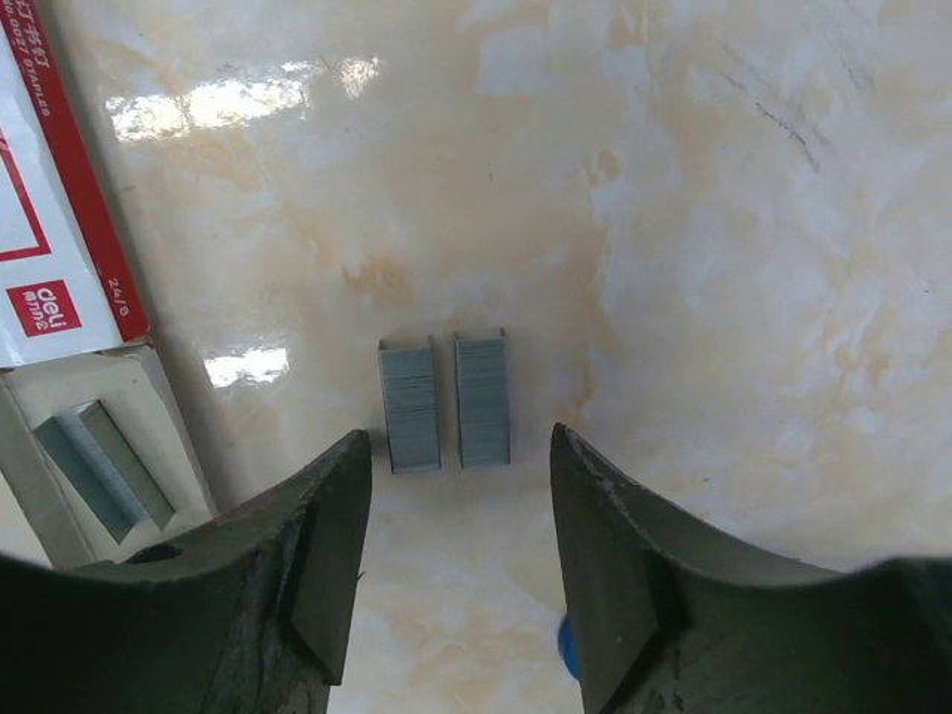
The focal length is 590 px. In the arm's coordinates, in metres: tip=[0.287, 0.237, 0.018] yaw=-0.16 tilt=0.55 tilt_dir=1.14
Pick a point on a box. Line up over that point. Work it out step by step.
Box: pixel (67, 290)
Going straight down, the gripper lands at: (460, 437)
Offset right in the picture ≈ -0.079 m
Offset up in the picture ≈ 0.044 m
Picture right, in the arm's axes = (cos(yaw), sin(yaw)) = (cos(-0.16), sin(-0.16)) = (0.987, -0.159)
Picture up, in the arm's axes = (-sin(yaw), cos(yaw)) = (0.159, 0.987)
Move = offset right × picture right + offset up × picture up = -0.079 × (0.987, -0.159) + 0.044 × (0.159, 0.987) = (-0.071, 0.056) m
Target = tip + move = (0.287, 0.237) + (-0.071, 0.056) = (0.216, 0.293) m
Distance to move = √((-0.071)² + 0.056²) = 0.090 m
Already lined up (within 0.02 m)? 0.090 ≥ 0.02, so no
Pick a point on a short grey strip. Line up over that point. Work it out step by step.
Short grey strip: pixel (408, 380)
Going straight down, the gripper lands at: (460, 437)
Offset right in the picture ≈ -0.013 m
Offset up in the picture ≈ 0.017 m
Picture right, in the arm's axes = (cos(yaw), sin(yaw)) = (cos(-0.16), sin(-0.16)) = (0.987, -0.159)
Picture up, in the arm's axes = (-sin(yaw), cos(yaw)) = (0.159, 0.987)
Move = offset right × picture right + offset up × picture up = -0.013 × (0.987, -0.159) + 0.017 × (0.159, 0.987) = (-0.010, 0.019) m
Target = tip + move = (0.287, 0.237) + (-0.010, 0.019) = (0.277, 0.256) m
Distance to move = √((-0.010)² + 0.019²) = 0.021 m
Already lined up (within 0.02 m)? 0.021 ≥ 0.02, so no
